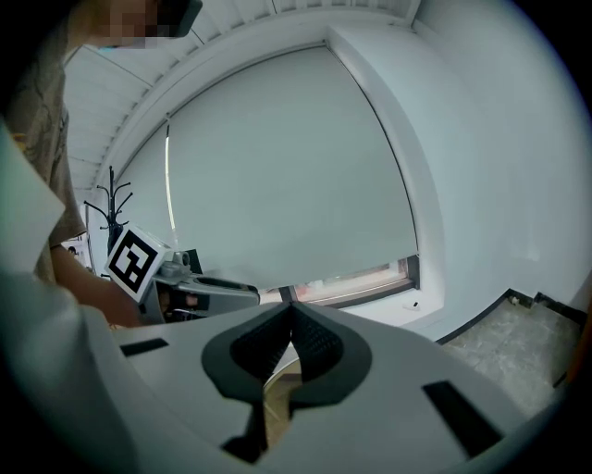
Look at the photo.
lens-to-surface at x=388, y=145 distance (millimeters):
679
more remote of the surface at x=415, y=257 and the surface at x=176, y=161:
surface at x=176, y=161
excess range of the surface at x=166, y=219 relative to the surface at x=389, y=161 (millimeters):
300
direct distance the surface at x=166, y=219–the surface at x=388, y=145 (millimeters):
1793
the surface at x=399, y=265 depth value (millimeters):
979
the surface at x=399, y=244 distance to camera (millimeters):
718
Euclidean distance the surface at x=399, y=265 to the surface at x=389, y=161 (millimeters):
796
